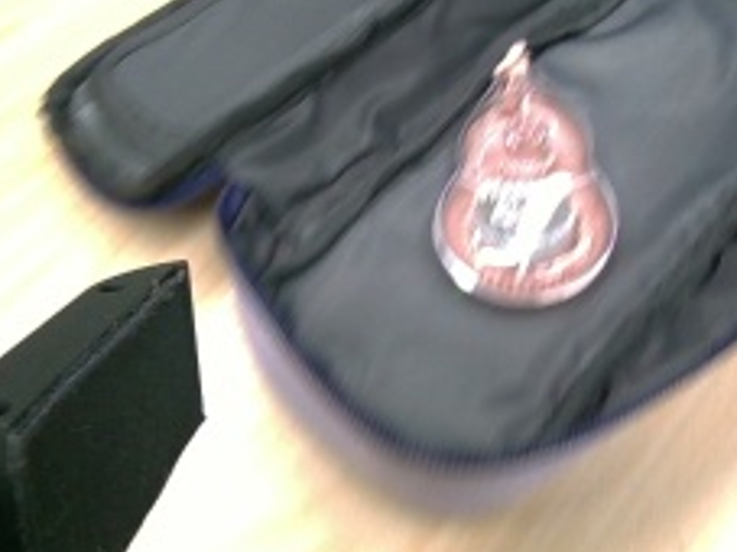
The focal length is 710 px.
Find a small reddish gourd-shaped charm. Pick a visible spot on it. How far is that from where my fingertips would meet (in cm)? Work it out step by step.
Where the fingertips would meet: pixel (501, 307), depth ≈ 11.4 cm
Small reddish gourd-shaped charm: pixel (524, 196), depth ≈ 21.8 cm
Ahead = object depth - fingertip depth = 21.8 - 11.4 = 10.4 cm
Right of the fingertips ≈ 1.6 cm
Down from the fingertips ≈ -2.7 cm
Total distance = sqrt(ahead^2 + right^2 + down^2) = sqrt(10.4^2 + 1.6^2 + (-2.7)^2) = 10.9 cm
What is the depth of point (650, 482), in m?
0.186
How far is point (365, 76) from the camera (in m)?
0.229
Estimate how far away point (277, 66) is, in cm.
22.1
